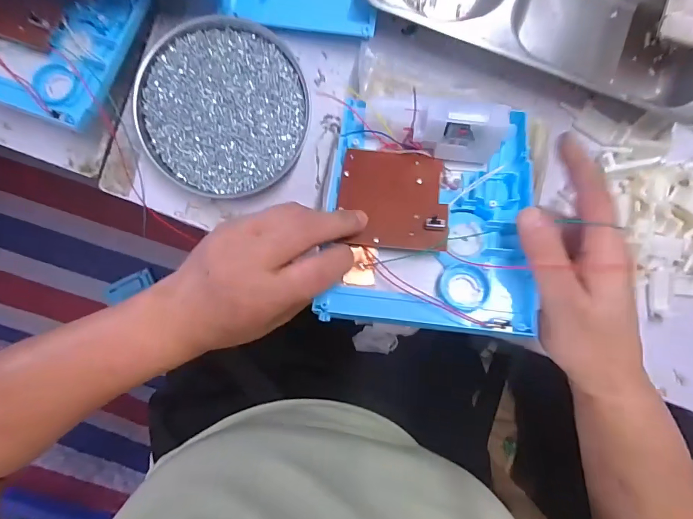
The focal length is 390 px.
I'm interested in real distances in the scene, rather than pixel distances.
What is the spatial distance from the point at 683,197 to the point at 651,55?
0.12 meters

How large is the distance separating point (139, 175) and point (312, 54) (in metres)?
0.18

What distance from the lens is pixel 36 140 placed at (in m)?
0.33

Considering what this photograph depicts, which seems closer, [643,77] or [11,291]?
[643,77]

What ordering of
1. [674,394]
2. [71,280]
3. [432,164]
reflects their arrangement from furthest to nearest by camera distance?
1. [71,280]
2. [674,394]
3. [432,164]

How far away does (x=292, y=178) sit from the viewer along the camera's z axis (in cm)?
33.6

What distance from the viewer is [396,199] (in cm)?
26.9

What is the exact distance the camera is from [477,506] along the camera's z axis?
0.25 metres

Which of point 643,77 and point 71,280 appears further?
point 71,280

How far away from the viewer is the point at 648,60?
0.33 metres

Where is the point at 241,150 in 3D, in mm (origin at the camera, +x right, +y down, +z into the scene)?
(-87, -91, 324)

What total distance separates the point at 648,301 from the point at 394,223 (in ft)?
0.84

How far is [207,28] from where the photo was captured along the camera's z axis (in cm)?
30.7

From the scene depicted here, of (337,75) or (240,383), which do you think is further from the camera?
(240,383)

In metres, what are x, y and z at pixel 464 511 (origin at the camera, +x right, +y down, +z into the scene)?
(0.071, 0.152, 0.240)

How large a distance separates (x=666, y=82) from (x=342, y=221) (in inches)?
12.02

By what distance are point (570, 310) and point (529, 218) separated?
57mm

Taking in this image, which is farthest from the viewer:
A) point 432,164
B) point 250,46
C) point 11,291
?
point 11,291

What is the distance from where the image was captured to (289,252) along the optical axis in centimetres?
21.6

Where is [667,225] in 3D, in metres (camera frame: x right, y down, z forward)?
(0.271, -0.029, 0.330)

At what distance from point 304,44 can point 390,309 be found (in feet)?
0.76

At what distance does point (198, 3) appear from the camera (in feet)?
1.04

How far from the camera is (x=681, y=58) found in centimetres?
31.8
